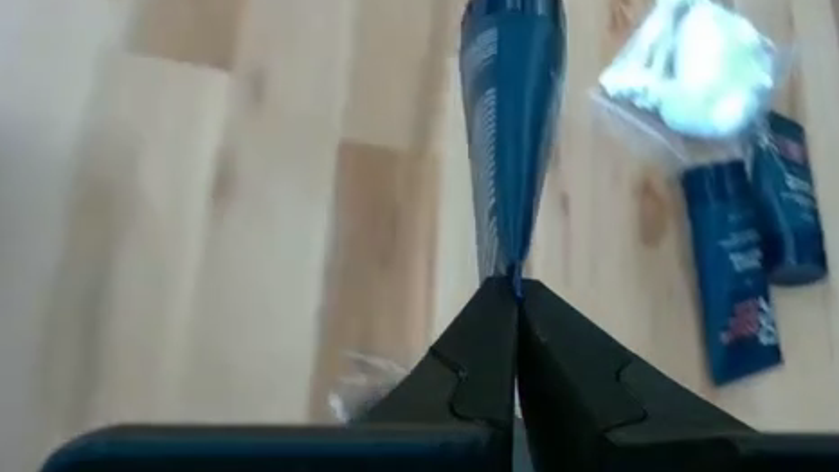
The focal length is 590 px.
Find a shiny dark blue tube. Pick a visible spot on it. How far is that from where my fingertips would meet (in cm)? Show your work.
Where the fingertips would meet: at (511, 316), depth ≈ 11.0 cm
Shiny dark blue tube: at (515, 13), depth ≈ 13.9 cm
Forward = object depth - fingertip depth = 13.9 - 11.0 = 2.9 cm
Right of the fingertips ≈ 0.4 cm
Down from the fingertips ≈ -6.7 cm
Straight-line distance = √(forward² + right² + down²) = √(2.9² + 0.4² + (-6.7)²) = 7.3 cm
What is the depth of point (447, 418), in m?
0.060
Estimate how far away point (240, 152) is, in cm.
21.7
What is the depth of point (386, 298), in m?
0.224
